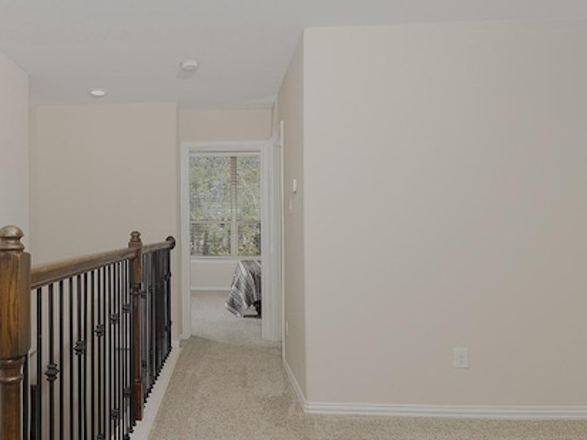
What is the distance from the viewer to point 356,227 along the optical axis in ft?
9.19

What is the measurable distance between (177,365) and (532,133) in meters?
2.86

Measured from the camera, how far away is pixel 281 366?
3.65m

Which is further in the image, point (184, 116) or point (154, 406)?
point (184, 116)

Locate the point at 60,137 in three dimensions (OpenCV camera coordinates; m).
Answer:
(-2.21, -0.79, 4.24)

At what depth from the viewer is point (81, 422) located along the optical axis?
169 cm

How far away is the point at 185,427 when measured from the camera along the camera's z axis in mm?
2384

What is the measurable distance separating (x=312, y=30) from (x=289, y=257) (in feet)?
5.02

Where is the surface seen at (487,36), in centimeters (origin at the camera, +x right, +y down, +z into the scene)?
(108, -103, 289)

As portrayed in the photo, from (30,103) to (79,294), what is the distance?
3.35 meters

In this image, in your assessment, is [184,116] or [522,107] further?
[184,116]

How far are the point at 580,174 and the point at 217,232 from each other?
6083 mm

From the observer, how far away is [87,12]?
98.4 inches

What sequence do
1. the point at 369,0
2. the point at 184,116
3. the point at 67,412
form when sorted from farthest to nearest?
the point at 184,116
the point at 67,412
the point at 369,0

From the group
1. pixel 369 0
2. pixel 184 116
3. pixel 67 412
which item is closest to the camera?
pixel 369 0

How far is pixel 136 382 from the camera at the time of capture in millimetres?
2404

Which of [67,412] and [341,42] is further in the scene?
[67,412]

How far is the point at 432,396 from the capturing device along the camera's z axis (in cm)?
278

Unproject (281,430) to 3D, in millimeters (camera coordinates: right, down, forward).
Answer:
(-68, 1114, 2440)

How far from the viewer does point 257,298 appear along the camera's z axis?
19.1 ft

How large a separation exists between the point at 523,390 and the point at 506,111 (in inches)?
62.0

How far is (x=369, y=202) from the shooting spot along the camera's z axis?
281cm

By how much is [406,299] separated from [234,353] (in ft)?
5.91
